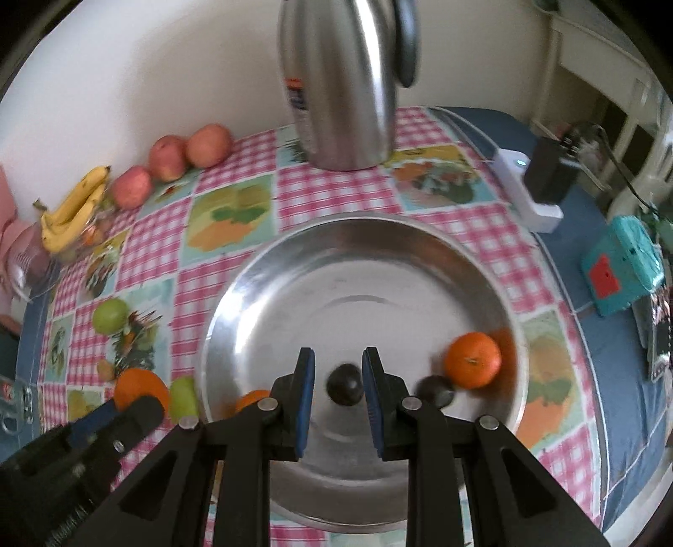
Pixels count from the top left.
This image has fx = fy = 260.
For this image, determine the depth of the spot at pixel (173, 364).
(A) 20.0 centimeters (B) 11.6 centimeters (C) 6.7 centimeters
A
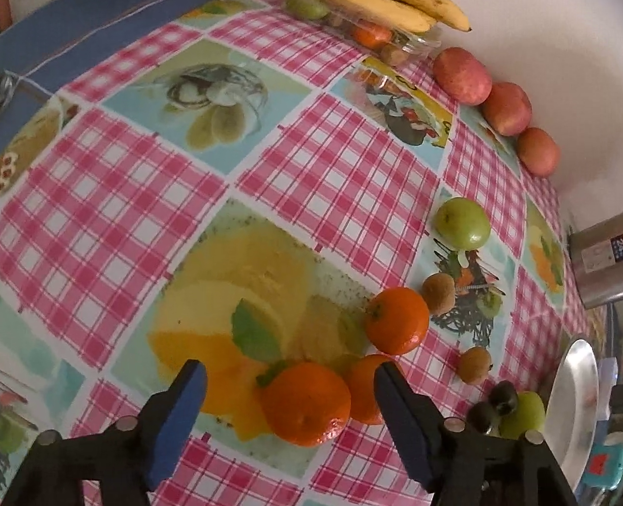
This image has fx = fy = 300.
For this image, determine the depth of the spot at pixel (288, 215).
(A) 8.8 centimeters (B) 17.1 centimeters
B
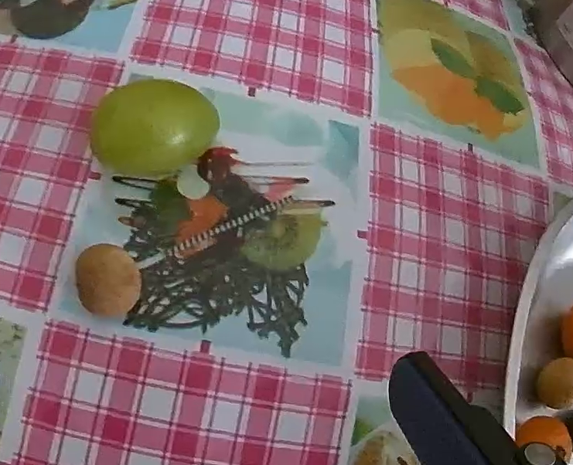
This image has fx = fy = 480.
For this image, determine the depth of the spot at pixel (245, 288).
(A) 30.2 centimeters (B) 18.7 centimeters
B
